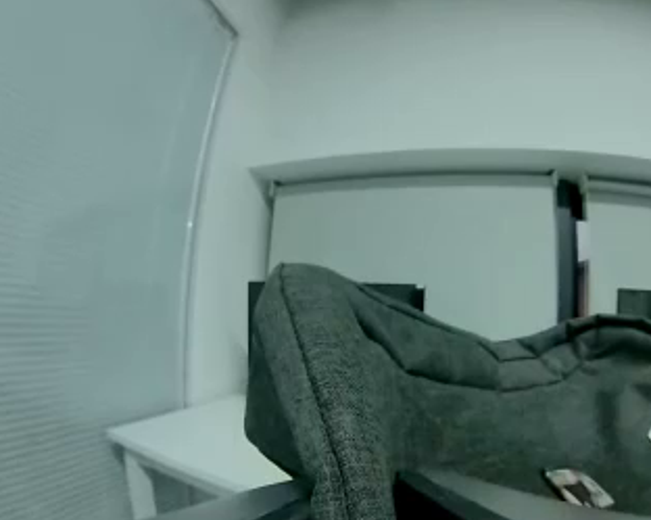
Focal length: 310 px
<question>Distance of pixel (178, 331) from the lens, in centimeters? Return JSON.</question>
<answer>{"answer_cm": 111.0}</answer>
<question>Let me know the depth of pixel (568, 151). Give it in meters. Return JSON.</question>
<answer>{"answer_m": 0.983}</answer>
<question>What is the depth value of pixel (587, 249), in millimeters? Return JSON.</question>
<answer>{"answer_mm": 1053}</answer>
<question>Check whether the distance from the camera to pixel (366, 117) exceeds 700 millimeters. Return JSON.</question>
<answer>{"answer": true}</answer>
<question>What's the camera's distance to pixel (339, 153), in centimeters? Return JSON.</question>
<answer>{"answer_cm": 132.8}</answer>
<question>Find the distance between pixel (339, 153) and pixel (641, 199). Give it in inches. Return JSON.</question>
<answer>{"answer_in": 52.7}</answer>
